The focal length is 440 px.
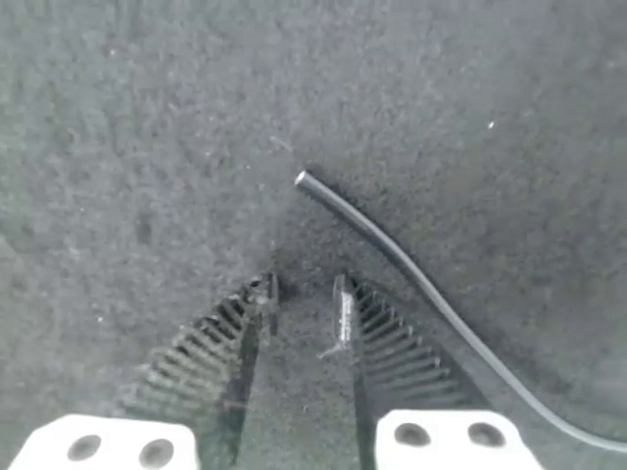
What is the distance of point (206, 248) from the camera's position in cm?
13.2

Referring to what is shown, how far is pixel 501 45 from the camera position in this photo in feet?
0.35

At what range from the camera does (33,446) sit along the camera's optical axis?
7.2 centimetres

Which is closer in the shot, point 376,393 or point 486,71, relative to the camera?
point 376,393

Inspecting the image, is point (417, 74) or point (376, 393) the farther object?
point (417, 74)

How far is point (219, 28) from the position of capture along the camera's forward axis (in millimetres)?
107

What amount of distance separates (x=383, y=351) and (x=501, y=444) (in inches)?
1.19

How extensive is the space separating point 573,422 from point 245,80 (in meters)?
0.15

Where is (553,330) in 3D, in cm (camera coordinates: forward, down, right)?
(13.9, 3.0, 7.2)

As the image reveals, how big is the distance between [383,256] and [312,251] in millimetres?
21

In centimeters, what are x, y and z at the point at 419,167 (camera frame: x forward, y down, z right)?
(12.0, -1.8, 2.6)

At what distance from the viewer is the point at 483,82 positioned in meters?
0.11

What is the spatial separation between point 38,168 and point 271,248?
0.07 metres

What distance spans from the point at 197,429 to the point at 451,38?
101 mm

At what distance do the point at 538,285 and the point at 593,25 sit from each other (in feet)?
0.23

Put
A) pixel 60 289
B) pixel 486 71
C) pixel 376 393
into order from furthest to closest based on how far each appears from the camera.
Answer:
pixel 60 289 → pixel 486 71 → pixel 376 393

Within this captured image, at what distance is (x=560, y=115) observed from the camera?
0.370 feet

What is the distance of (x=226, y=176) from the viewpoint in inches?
4.80

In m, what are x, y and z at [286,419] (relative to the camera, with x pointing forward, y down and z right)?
(0.160, 0.067, -0.013)

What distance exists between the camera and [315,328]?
140 mm

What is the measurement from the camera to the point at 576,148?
116mm

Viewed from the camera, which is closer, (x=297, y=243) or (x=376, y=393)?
(x=376, y=393)

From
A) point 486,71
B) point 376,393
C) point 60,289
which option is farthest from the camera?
point 60,289
